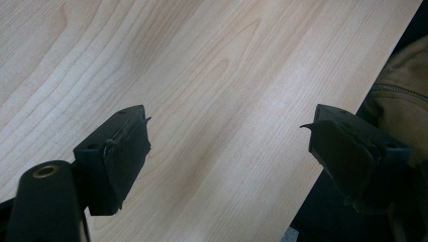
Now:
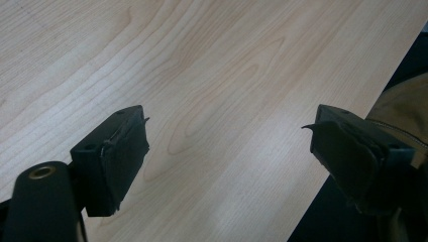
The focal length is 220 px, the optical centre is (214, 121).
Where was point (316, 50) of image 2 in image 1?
[299, 31]
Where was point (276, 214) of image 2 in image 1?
[258, 228]
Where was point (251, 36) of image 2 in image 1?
[218, 23]
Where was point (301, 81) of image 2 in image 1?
[282, 72]
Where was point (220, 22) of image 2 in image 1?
[178, 10]
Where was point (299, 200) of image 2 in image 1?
[284, 210]
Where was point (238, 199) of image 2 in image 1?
[216, 217]
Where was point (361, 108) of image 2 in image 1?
[355, 96]
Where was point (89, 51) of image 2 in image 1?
[22, 69]
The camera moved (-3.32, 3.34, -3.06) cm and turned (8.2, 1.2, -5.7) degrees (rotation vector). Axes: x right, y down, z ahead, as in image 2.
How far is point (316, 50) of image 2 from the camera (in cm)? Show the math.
Same point in image 1: (299, 31)
Lens distortion: small
With the camera's turn undone = (299, 31) rotated by (-8.2, -1.2, 5.7) degrees = (297, 74)
Parallax in y = 74 - 50 = 24 px
Pixels from centre = 74 - 121 = -47 px
Depth = (focal length · move down - pixels from centre · move ahead) / parallax = (220 · 3.34 - (-47) · (-3.06)) / 24 = (734.8 - 143.82) / 24 = 590.98 / 24 = 24.6 cm
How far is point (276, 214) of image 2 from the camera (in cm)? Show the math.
Same point in image 1: (258, 228)
Lens distortion: small
With the camera's turn undone = (258, 228) rotated by (-8.2, -1.2, 5.7) degrees = (243, 274)
Parallax in y = 274 - 214 = 60 px
Pixels from centre = 274 - 121 = 153 px
Depth = (focal length · move down - pixels from centre · move ahead) / parallax = (220 · 3.34 - 153 · (-3.06)) / 60 = (734.8 - (-468.18)) / 60 = 1202.98 / 60 = 20.0 cm
